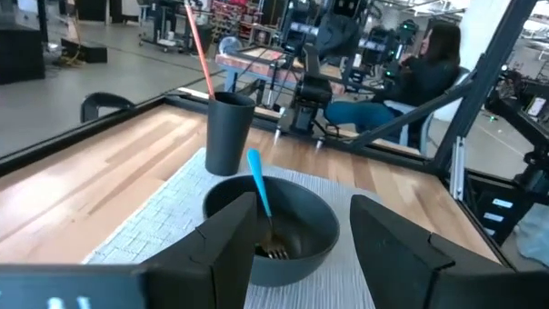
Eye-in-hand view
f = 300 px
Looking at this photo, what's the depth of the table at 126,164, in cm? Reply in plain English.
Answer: Measured from the camera, the table at 126,164 is 48.6 cm away.
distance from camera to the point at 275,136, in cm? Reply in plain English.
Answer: The point at 275,136 has a depth from the camera of 74.6 cm.
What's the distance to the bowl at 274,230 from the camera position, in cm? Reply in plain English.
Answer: The bowl at 274,230 is at a depth of 38.1 cm.
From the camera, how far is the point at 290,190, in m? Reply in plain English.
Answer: The z-distance from the camera to the point at 290,190 is 0.388 m.
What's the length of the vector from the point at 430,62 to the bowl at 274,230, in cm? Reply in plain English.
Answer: Going straight from the point at 430,62 to the bowl at 274,230 covers 189.3 cm.
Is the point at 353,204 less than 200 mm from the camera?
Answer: yes
